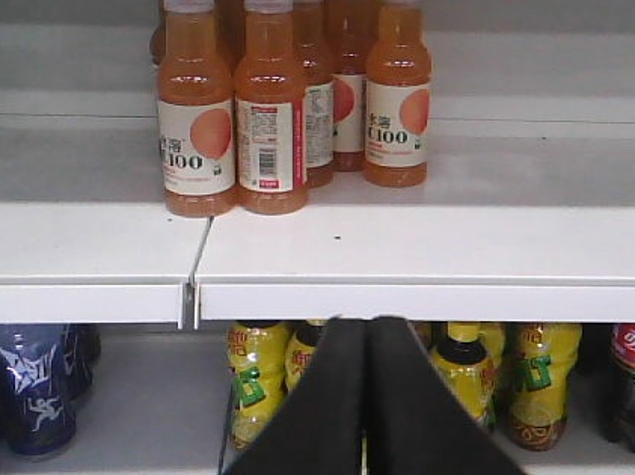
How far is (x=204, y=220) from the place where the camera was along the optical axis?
67.2 centimetres

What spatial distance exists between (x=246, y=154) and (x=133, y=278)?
15.0cm

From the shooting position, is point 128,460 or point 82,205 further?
point 128,460

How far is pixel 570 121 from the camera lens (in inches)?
34.52

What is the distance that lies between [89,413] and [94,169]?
0.30 metres

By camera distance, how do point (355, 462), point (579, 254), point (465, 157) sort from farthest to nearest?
point (465, 157), point (579, 254), point (355, 462)

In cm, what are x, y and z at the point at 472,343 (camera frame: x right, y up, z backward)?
(14.6, -10.0, -70.5)

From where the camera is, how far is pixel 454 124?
0.88m

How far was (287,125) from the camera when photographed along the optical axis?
0.64 metres

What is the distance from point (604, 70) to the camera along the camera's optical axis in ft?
2.79

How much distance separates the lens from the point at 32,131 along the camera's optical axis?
34.20 inches

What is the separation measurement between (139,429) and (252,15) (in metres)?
0.50

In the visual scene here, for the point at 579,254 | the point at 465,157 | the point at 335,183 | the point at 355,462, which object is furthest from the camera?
the point at 465,157

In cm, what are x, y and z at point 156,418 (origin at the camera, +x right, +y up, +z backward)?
(-18.4, -20.7, -89.3)

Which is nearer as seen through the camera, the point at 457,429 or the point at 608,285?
the point at 457,429

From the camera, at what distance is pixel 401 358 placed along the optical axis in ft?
0.33

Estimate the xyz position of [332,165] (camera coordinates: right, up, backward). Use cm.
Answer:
(1.5, 7.5, -76.8)

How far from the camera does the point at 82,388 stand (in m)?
0.90

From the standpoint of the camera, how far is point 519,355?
2.602ft

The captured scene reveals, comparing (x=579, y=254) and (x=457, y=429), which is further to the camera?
(x=579, y=254)

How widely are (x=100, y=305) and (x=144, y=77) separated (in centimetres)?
36.3

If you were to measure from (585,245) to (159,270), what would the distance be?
0.35 meters

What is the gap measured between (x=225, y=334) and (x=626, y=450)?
0.52 m
